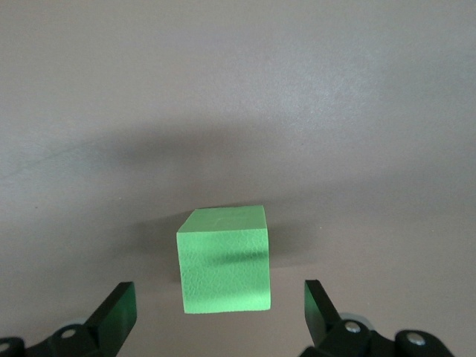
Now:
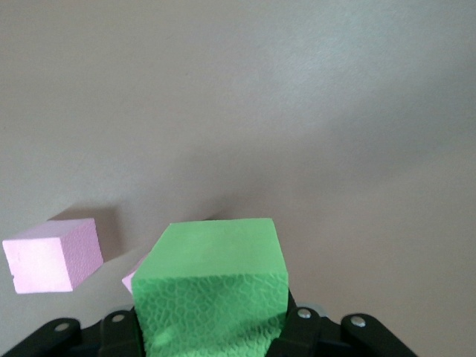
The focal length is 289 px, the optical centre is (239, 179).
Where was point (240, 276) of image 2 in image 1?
moved
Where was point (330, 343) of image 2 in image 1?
on the gripper
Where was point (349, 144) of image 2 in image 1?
[191, 338]
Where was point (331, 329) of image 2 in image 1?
on the gripper
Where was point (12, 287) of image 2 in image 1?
out of view
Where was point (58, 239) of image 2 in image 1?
out of view
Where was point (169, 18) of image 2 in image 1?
[34, 142]
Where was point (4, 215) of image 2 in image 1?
out of view
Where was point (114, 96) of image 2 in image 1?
out of view
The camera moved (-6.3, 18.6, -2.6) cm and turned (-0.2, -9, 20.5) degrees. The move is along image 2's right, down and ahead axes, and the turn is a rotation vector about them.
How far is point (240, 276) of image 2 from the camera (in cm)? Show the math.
Same point in image 1: it moved, so can't triangulate
Depth by eye ≈ 11.2 cm
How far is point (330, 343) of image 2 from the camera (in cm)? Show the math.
Same point in image 1: it moves with the camera, so can't triangulate
Depth by eye ≈ 10.3 cm
